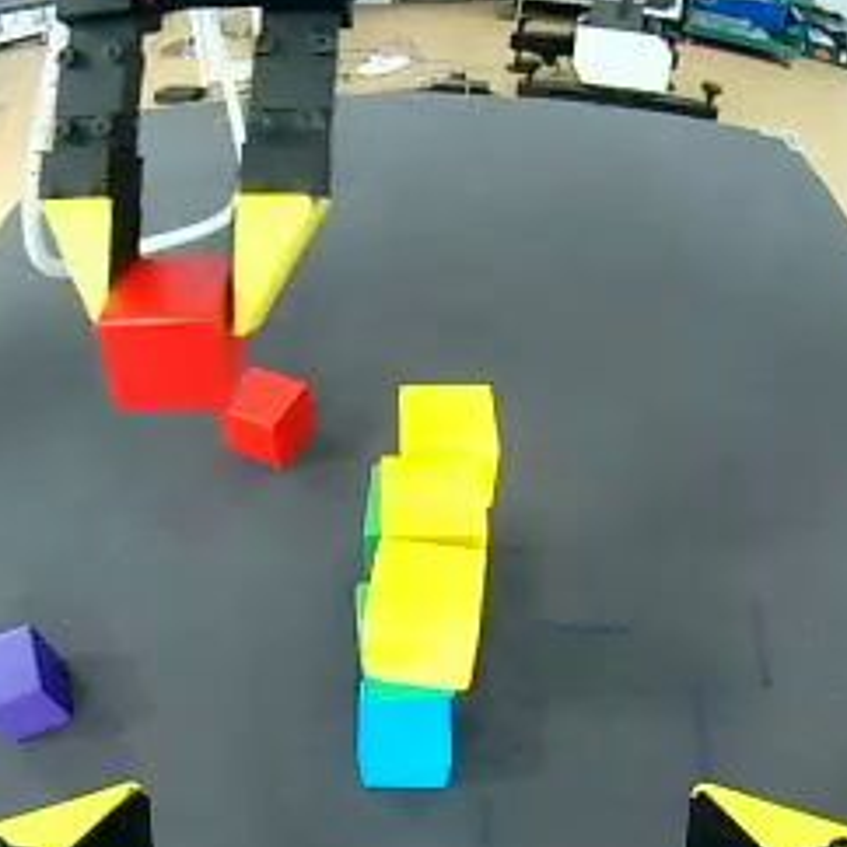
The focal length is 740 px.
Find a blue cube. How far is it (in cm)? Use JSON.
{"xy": [404, 740], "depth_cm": 23.3}
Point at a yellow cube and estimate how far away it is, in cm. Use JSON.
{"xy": [442, 414], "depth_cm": 23.4}
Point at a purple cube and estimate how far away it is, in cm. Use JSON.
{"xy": [22, 694], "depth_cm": 23.2}
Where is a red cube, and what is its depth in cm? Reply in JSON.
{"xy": [169, 351], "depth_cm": 16.3}
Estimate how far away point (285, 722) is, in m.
0.27
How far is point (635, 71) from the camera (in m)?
2.06
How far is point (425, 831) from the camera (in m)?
0.24
